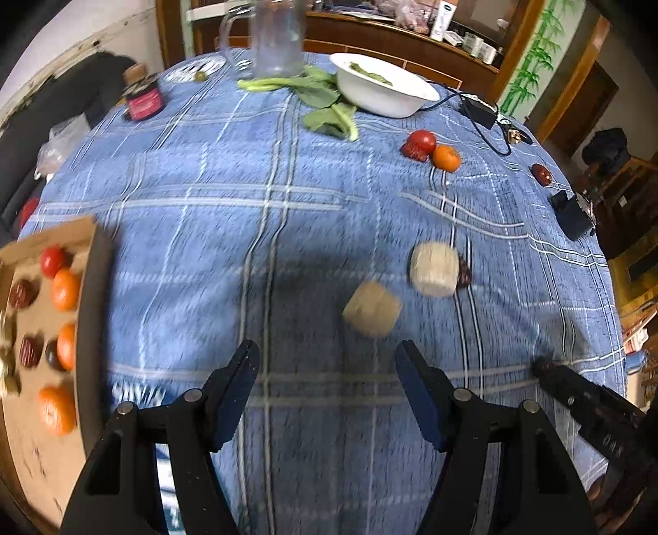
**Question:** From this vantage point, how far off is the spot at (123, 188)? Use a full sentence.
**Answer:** The photo places the spot at (123, 188) at a depth of 18.1 cm.

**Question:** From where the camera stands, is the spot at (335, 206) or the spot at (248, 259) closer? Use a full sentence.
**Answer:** Looking at the spot at (335, 206) and the spot at (248, 259), what sits nearer the lens is the spot at (248, 259).

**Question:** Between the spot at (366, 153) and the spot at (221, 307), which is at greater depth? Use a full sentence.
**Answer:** Given the spot at (366, 153) and the spot at (221, 307), the farther one from the lens is the spot at (366, 153).

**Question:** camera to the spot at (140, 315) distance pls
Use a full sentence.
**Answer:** The camera depth at the spot at (140, 315) is 13.6 cm.

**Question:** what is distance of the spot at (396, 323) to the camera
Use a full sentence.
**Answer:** In this image, the depth of the spot at (396, 323) is roughly 16.3 cm.

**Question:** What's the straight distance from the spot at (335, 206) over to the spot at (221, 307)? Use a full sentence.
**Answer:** Measured in 3D, the distance from the spot at (335, 206) to the spot at (221, 307) is 11.4 cm.

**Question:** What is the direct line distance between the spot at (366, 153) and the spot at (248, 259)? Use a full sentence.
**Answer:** The 3D distance between the spot at (366, 153) and the spot at (248, 259) comes to 15.1 cm.

